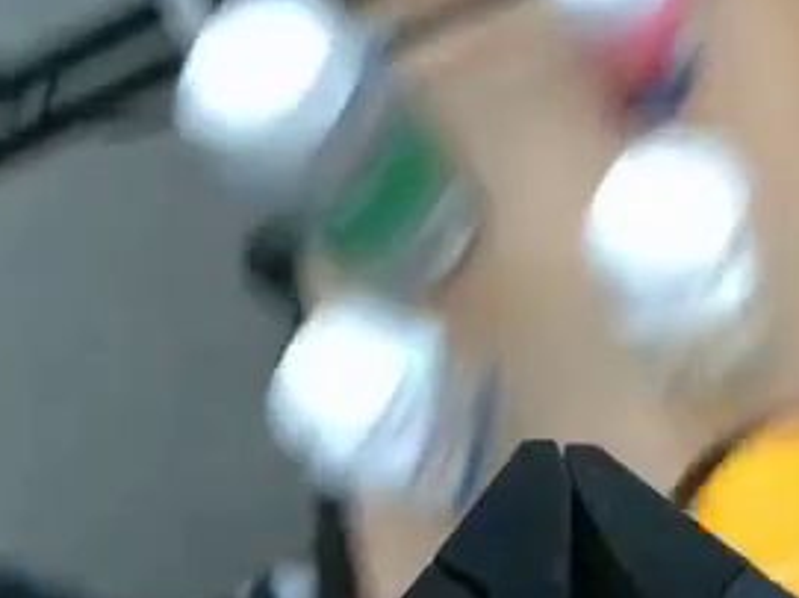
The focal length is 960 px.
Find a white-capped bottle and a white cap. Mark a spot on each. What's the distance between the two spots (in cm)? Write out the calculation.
White-capped bottle: at (293, 107), depth ≈ 26.9 cm
White cap: at (352, 399), depth ≈ 26.0 cm
Offset across the image ≈ 8.3 cm
Depth offset = 26.9 - 26.0 = 0.9 cm
Straight-line distance = √(offset across the image² + depth offset²) = √(8.3² + 0.9²) = 8.3 cm
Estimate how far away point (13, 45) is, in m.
2.00
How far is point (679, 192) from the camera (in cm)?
24.9
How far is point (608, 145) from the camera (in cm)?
52.9
